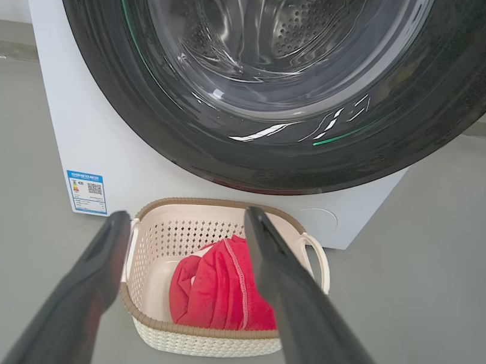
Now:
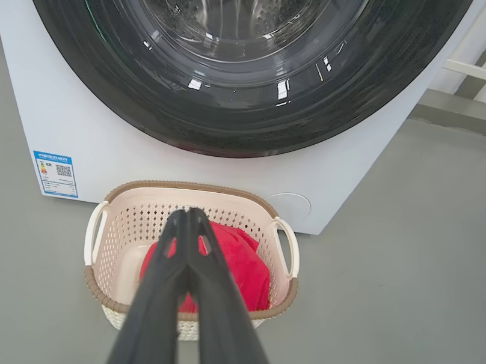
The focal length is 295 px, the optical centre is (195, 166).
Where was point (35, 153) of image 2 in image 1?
[68, 172]
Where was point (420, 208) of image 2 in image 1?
[449, 221]
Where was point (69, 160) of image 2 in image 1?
[100, 179]
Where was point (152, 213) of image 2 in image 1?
[179, 229]
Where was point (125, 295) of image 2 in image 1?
[154, 311]
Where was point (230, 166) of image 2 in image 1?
hidden
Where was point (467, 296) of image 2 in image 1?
out of view
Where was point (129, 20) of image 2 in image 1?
[159, 45]
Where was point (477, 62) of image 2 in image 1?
out of view
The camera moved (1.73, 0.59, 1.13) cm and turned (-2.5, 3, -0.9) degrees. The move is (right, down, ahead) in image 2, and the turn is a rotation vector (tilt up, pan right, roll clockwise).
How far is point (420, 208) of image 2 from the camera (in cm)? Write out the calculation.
In image 1: (449, 221)
Lens distortion: too large to triangulate
Depth ≈ 75.0 cm
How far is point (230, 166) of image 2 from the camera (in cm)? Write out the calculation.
In image 1: hidden, so can't triangulate
Depth ≈ 49.4 cm
